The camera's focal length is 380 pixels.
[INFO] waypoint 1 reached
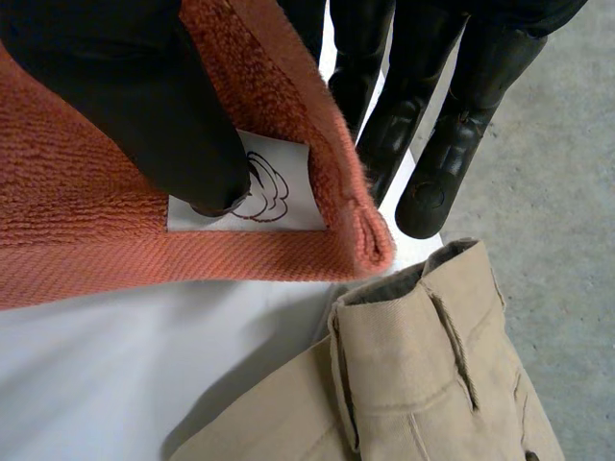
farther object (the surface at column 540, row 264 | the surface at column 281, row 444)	surface at column 540, row 264
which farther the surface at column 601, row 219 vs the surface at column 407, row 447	surface at column 601, row 219
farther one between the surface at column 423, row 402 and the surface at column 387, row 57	surface at column 387, row 57
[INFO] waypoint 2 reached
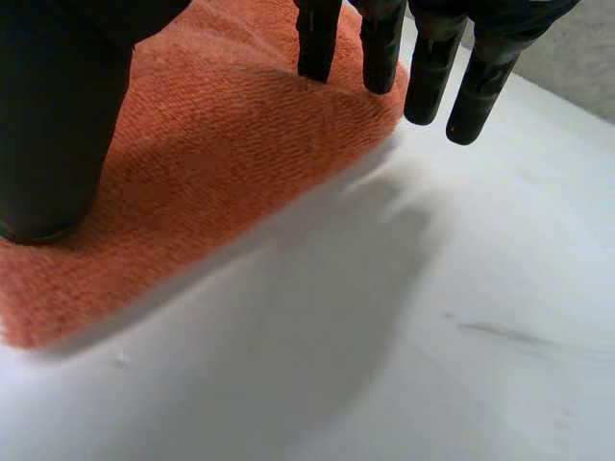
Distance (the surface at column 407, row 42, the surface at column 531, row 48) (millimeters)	196
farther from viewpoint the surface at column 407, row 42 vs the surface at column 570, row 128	surface at column 407, row 42
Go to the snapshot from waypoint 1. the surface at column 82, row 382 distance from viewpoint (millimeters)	135
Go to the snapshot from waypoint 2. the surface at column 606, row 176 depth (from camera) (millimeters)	320
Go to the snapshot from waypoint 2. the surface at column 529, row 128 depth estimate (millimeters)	353
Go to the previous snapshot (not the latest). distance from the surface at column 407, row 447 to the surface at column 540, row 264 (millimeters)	491
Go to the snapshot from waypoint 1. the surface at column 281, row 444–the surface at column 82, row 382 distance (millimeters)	75
